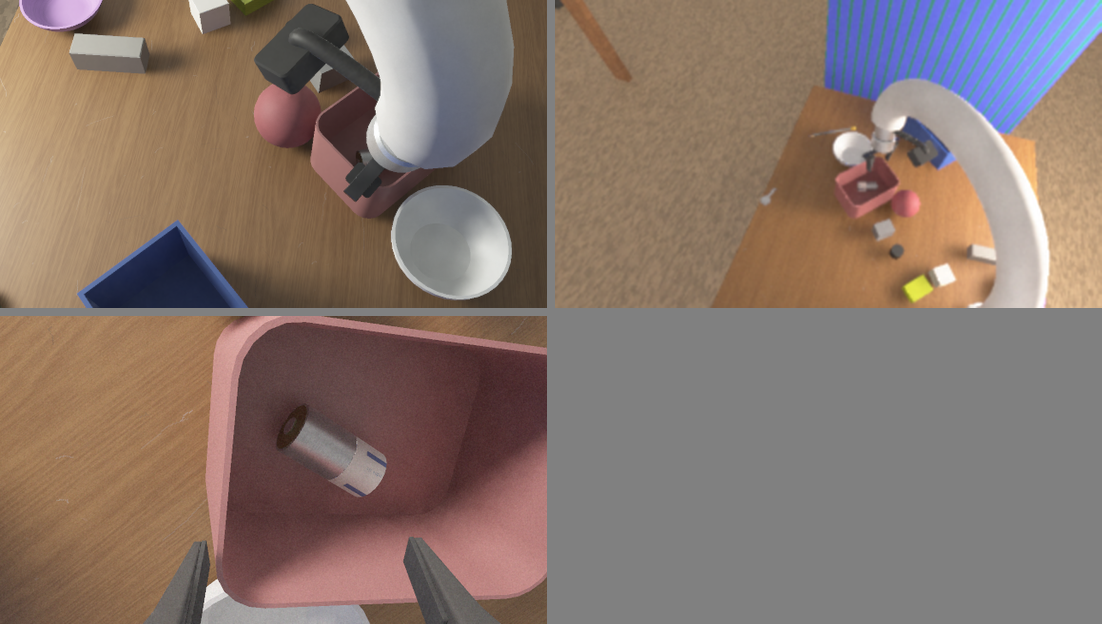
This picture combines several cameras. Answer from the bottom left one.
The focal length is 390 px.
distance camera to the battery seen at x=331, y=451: 18 centimeters
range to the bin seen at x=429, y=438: 22 centimeters
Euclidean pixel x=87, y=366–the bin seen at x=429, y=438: 18 centimeters
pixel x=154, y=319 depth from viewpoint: 17 centimeters
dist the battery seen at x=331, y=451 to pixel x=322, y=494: 4 centimeters
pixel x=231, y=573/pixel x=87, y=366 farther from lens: pixel x=87, y=366
